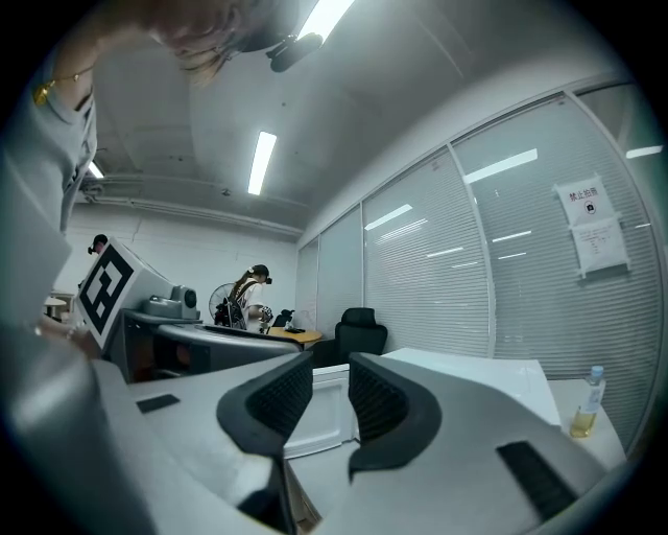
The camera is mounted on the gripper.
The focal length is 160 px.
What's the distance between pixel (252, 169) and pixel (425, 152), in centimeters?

roughly 196.4 centimeters

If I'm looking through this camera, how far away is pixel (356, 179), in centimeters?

The camera is 184.2 centimeters from pixel (356, 179).

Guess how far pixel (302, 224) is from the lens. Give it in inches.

That's 132.6 inches.

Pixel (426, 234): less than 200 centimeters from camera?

Yep

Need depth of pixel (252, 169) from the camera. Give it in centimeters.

Somewhere near 167.0 centimeters.

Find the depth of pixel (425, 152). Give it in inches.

Close to 40.0 inches.

